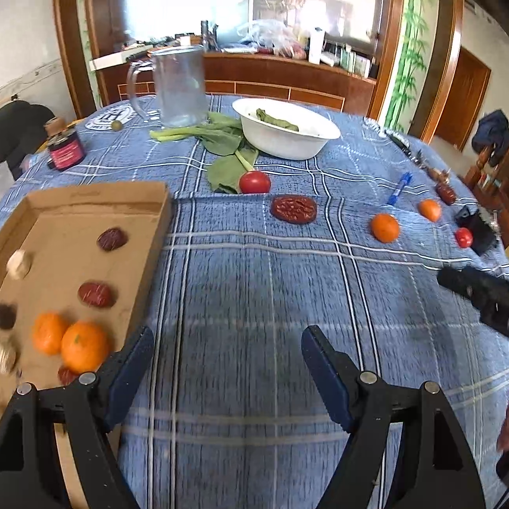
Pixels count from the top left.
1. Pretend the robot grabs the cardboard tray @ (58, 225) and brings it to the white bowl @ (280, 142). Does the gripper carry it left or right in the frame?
right
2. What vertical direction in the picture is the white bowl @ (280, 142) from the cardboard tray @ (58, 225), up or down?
up
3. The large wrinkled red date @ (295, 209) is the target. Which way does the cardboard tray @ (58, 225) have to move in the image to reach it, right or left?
right
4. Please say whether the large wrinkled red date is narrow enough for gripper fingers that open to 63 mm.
Yes
